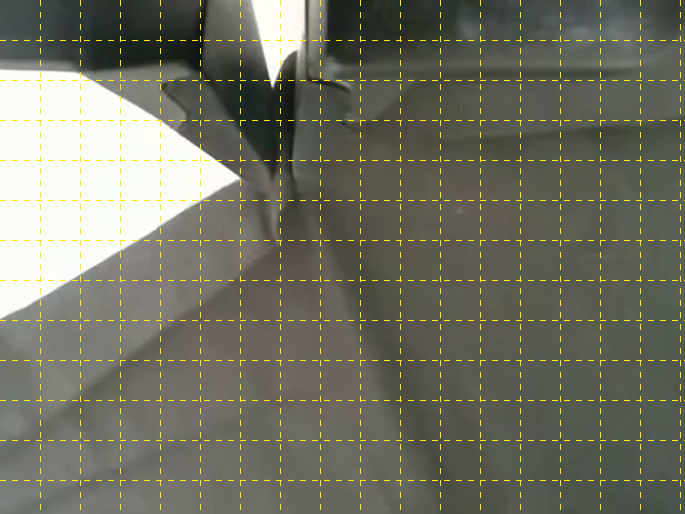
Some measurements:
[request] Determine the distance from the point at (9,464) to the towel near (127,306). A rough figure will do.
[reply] 7 cm
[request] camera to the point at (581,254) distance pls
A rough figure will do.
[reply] 14 cm
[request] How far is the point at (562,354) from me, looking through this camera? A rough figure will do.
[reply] 15 cm
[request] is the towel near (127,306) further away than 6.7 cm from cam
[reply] Yep
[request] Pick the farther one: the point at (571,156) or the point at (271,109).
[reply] The point at (571,156)
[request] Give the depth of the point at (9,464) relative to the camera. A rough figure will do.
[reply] 15 cm
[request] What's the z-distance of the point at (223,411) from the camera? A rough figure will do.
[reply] 15 cm
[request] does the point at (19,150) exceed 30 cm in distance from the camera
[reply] Nope
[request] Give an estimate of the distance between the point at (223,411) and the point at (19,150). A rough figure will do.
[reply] 12 cm
